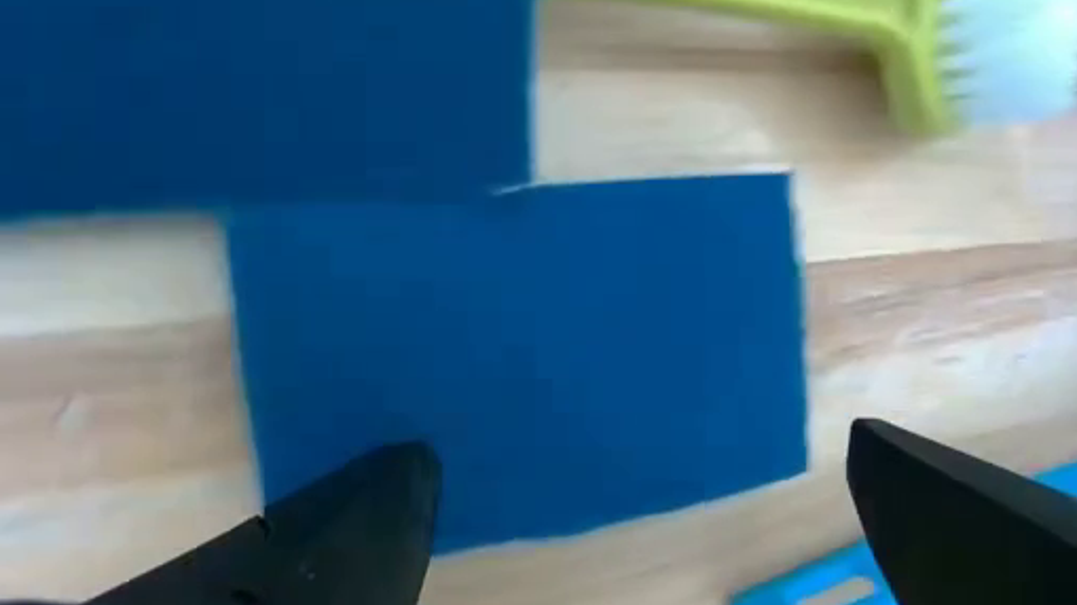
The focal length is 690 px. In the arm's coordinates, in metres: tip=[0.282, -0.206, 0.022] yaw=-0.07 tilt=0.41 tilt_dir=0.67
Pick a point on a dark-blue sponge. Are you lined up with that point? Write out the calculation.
Dark-blue sponge: pixel (525, 352)
Spot straight below the gripper: (591, 418)
Offset right in the image ≈ -0.013 m
Offset up in the image ≈ 0.013 m
Image right, in the arm's axes = (cos(yaw), sin(yaw)) = (cos(-0.07), sin(-0.07)) = (0.998, -0.070)
Image up, in the arm's axes = (-sin(yaw), cos(yaw)) = (0.070, 0.998)
Move = offset right × image right + offset up × image up = -0.013 × (0.998, -0.070) + 0.013 × (0.070, 0.998) = (-0.012, 0.014) m
Goal = tip + move = (0.282, -0.206) + (-0.012, 0.014) = (0.270, -0.192) m
Distance to move = √((-0.012)² + 0.014²) = 0.018 m
Lined up (within 0.02 m)? 0.018 < 0.02, so yes
